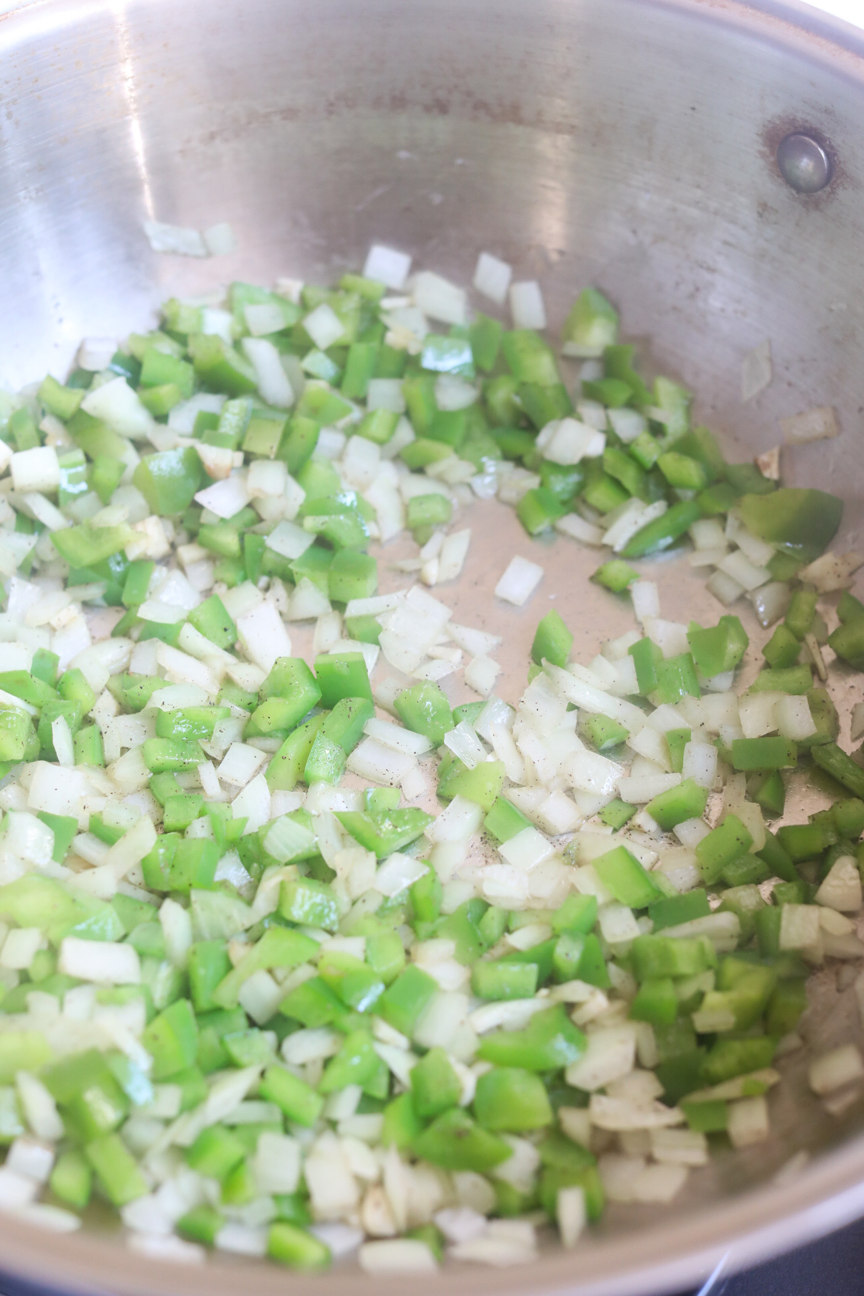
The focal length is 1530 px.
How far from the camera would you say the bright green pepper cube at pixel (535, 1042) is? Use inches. 10.6
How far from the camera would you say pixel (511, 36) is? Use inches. 13.5
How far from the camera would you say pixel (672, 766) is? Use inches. 12.7
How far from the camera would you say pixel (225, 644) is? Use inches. 13.3
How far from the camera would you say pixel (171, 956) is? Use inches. 11.1
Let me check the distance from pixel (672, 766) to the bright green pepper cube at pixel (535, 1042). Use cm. 7.6
